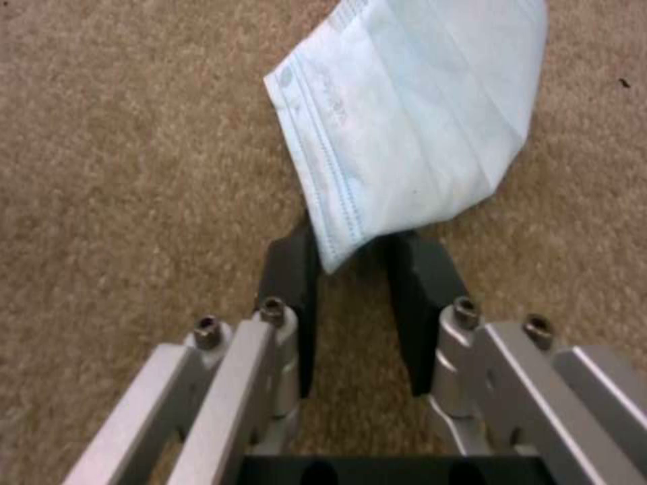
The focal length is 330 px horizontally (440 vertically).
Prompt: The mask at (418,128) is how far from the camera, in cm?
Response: 11.8 cm

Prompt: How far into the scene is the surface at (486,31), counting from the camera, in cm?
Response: 12.3 cm

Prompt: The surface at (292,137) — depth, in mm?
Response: 128 mm

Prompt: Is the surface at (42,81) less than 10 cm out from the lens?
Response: no

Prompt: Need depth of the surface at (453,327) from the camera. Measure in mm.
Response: 80 mm

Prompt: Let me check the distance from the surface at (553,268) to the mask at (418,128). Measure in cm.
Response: 6.8 cm

